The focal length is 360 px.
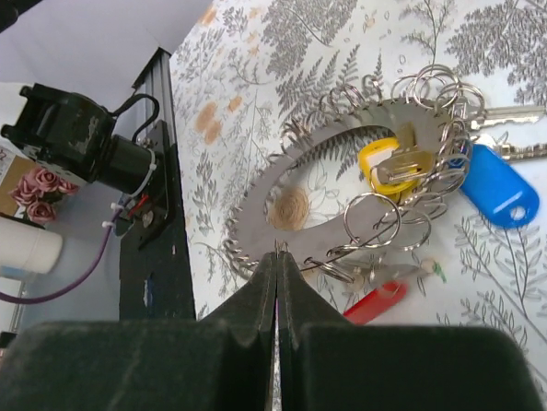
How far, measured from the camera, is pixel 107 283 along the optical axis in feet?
1.48

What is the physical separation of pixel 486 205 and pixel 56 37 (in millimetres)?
704

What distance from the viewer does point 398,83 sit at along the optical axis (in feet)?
0.76

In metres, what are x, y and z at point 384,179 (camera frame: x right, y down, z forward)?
(0.048, -0.011, 0.156)

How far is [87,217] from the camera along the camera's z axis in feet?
2.04

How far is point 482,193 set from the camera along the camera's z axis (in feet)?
0.53

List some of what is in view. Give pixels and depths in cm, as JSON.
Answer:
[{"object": "blue key", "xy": [497, 187], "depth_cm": 15.6}, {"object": "red key", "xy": [372, 301], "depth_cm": 16.4}, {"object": "yellow key", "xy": [383, 164], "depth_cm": 16.0}]

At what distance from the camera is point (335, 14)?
0.32m

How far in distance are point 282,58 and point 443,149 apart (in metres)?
0.24

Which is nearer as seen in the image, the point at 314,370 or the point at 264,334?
the point at 314,370

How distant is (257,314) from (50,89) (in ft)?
1.28

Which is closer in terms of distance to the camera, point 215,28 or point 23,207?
point 215,28

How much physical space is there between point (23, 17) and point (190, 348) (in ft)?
2.43

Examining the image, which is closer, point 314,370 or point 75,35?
point 314,370

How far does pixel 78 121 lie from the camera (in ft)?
1.23

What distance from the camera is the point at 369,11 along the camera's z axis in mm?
284

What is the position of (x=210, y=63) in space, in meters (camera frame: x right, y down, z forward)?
(-0.083, -0.187, 0.481)

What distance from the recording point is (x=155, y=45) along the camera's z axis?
0.66m
